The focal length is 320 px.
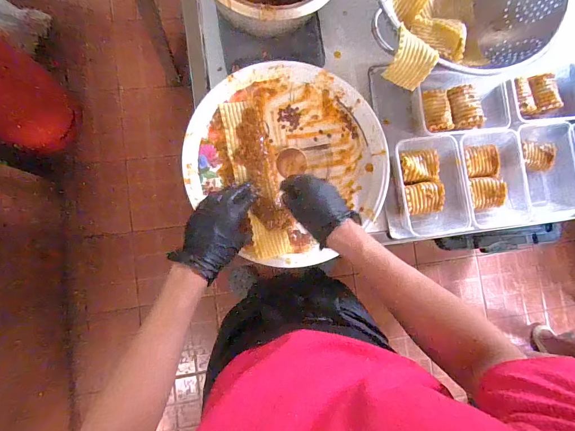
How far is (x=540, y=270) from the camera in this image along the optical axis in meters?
1.528

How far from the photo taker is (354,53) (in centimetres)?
61.6

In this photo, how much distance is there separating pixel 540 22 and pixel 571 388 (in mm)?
607

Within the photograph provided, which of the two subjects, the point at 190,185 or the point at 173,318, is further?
the point at 190,185

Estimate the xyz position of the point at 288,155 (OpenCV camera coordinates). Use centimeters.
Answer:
(0.1, -10.9, 58.6)

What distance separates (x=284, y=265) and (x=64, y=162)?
1.029m

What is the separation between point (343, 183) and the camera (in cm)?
59.5

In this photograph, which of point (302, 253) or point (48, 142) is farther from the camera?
point (48, 142)

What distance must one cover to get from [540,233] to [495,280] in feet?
2.014

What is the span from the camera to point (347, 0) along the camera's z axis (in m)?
0.617

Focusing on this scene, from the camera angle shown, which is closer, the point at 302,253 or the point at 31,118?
the point at 302,253

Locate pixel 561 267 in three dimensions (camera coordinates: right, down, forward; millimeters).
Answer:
(1300, 245, 1541)

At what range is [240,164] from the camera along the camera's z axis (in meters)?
0.562

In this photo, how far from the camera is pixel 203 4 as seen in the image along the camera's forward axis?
0.580m

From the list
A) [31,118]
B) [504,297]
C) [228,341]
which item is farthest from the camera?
[504,297]

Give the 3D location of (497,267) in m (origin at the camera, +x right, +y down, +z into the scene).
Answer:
(0.977, 0.241, 1.511)

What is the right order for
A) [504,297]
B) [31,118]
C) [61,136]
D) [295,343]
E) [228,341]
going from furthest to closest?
[504,297] > [61,136] > [31,118] > [228,341] > [295,343]

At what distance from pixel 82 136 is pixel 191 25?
0.872 meters

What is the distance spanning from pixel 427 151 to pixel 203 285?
17.69 inches

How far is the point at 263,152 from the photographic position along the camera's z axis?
1.862 ft

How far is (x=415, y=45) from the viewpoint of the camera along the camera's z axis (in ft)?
1.618

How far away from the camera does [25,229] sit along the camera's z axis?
99.0cm

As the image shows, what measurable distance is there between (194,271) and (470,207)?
48.5cm
